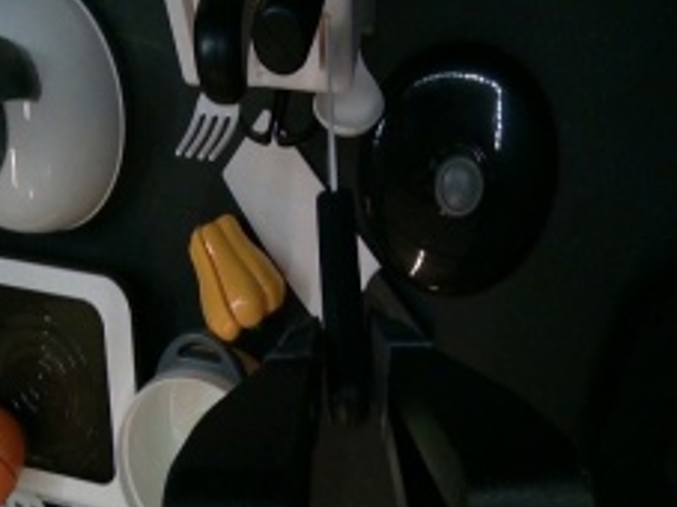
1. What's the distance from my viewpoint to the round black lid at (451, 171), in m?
0.252 m
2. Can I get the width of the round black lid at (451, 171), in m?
0.108 m
